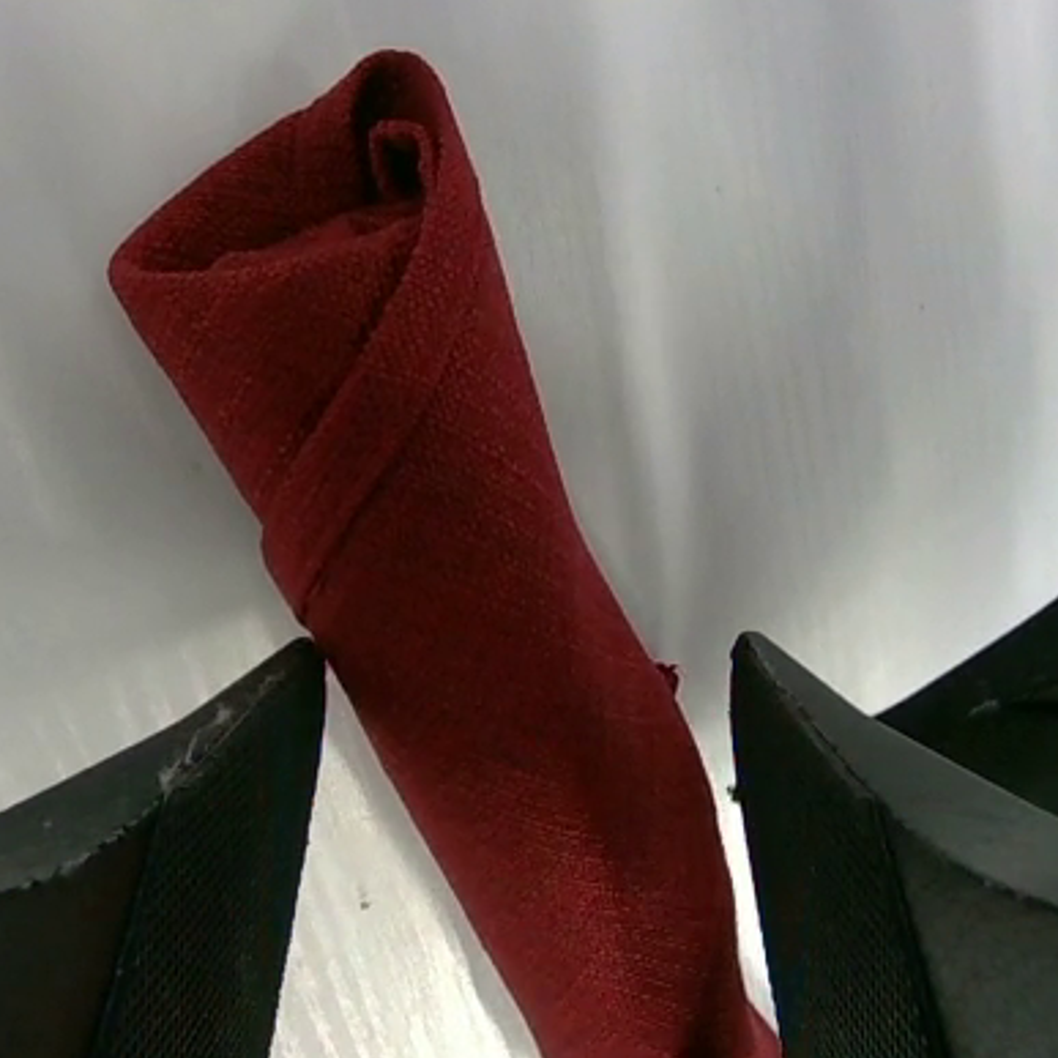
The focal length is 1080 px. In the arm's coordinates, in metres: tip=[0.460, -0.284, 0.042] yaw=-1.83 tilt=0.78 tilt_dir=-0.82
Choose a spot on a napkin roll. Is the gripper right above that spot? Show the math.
Napkin roll: pixel (463, 643)
Where the gripper would land: (517, 644)
Error right in the image ≈ -0.009 m
Error up in the image ≈ 0.003 m
Image right, in the arm's axes = (cos(yaw), sin(yaw)) = (cos(-1.83), sin(-1.83)) = (-0.256, -0.967)
Image up, in the arm's axes = (-sin(yaw), cos(yaw)) = (0.967, -0.256)
Move = error right · image right + error up · image up = -0.009 · (-0.256, -0.967) + 0.003 · (0.967, -0.256) = (0.005, 0.008) m
Goal = tip + move = (0.460, -0.284) + (0.005, 0.008) = (0.465, -0.276) m
Length of the move = √(0.005² + 0.008²) = 0.009 m
Lined up (within 0.02 m)? 0.009 < 0.02, so yes
